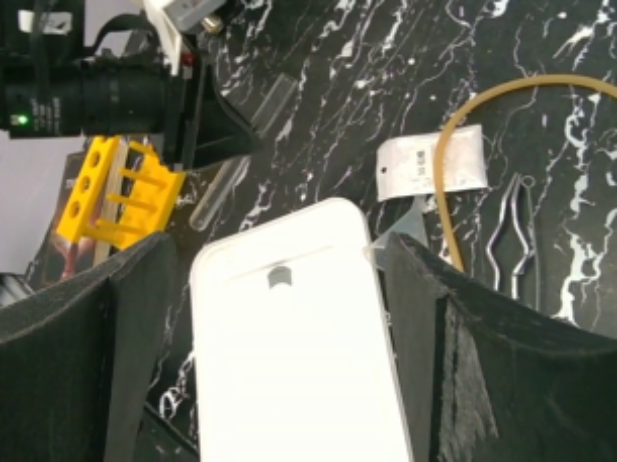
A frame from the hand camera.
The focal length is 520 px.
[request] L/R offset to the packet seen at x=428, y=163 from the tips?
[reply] right 121 millimeters
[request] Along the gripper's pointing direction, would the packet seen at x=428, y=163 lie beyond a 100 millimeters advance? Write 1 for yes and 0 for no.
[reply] 1
